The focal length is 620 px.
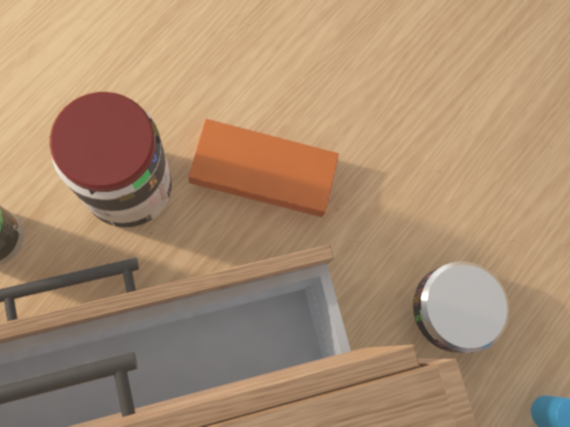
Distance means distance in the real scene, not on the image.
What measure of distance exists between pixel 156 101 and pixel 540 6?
441 mm

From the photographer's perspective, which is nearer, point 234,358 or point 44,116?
point 234,358

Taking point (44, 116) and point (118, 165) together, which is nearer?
point (118, 165)

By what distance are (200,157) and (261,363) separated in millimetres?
202

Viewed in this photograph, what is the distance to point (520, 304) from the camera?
0.616m

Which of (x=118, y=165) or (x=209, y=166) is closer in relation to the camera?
(x=118, y=165)

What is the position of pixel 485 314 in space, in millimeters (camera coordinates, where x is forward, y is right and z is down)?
(574, 187, 94)

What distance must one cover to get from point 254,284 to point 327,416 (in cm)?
19.2

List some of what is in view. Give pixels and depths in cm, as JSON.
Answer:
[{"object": "can", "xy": [460, 308], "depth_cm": 57.3}, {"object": "cylinder", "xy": [559, 412], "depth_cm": 54.9}, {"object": "box", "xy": [264, 168], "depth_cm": 59.7}]

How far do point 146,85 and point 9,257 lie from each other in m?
0.215

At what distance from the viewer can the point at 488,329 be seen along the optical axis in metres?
0.572

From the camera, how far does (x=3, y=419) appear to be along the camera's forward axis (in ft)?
1.748

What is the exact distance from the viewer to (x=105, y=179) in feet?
1.524

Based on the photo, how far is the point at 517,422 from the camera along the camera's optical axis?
0.590 m

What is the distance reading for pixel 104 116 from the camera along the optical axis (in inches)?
18.72

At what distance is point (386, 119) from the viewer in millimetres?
647

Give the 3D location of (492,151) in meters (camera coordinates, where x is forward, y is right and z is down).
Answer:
(0.651, 0.219, -0.065)

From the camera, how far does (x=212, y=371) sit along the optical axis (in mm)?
559
